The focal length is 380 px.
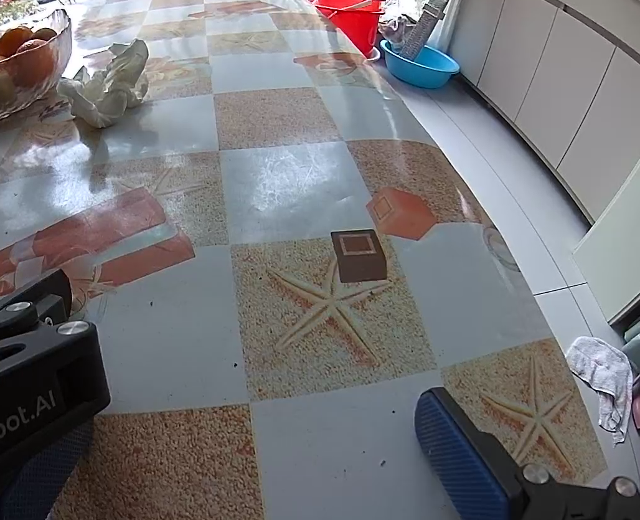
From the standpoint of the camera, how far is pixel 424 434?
10.4 centimetres

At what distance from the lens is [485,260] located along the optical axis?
0.159 m

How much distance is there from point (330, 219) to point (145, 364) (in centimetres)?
9.4

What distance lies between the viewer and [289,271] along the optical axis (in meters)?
0.143

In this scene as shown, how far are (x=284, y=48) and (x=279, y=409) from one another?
273 mm

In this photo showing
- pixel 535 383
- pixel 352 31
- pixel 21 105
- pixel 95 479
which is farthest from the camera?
pixel 352 31

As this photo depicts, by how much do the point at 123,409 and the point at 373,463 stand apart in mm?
79

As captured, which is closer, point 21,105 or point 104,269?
point 104,269

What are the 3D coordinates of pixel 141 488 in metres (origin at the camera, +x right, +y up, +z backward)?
(-0.049, -0.066, -0.087)

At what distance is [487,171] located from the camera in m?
1.237

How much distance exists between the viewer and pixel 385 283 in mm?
145

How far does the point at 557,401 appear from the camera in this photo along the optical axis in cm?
11.9

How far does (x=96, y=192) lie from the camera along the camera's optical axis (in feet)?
0.509

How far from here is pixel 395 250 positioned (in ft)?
0.510

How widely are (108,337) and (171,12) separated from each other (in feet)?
1.262

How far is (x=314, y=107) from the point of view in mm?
218

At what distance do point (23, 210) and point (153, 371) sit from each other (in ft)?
0.369

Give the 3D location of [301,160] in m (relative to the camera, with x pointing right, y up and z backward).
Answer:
(-0.008, 0.049, -0.185)

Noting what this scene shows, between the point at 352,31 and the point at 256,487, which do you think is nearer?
the point at 256,487

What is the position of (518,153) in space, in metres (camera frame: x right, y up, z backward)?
(0.822, 0.433, -1.367)

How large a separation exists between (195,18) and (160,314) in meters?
0.341

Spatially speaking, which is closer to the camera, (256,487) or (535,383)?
(256,487)

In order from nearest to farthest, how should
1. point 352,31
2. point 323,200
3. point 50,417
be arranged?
point 50,417
point 323,200
point 352,31
